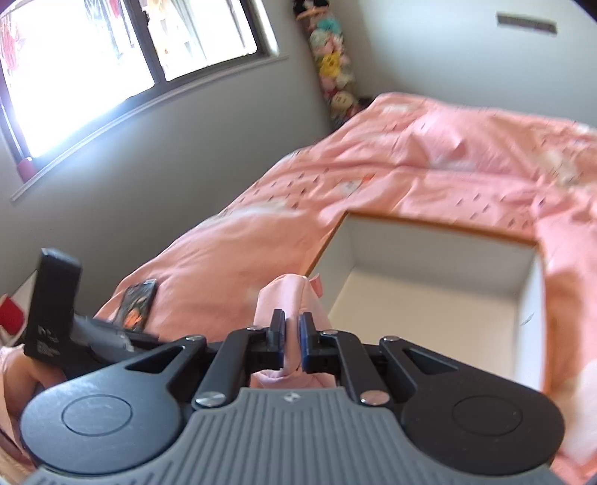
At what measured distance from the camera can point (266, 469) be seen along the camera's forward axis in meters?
0.037

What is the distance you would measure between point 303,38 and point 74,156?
1799mm

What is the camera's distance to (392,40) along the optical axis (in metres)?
1.497

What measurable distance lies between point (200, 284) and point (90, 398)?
330 mm

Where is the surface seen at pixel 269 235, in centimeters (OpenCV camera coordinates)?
(-3.9, -2.8, 46.5)

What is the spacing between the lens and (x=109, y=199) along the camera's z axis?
1.123 m

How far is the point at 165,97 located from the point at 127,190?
1.718ft

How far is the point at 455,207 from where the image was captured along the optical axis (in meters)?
0.461

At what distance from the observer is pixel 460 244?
0.352 m

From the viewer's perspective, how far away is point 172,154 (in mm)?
1312

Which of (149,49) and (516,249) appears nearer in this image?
(516,249)

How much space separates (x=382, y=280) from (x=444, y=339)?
0.142 meters

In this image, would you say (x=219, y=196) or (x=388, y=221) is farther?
(x=219, y=196)

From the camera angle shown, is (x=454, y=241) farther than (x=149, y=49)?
No

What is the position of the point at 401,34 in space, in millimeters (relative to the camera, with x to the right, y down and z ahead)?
(766, -1542, 1418)

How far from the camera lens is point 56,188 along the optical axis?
902 millimetres

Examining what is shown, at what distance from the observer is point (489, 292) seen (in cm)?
35.3
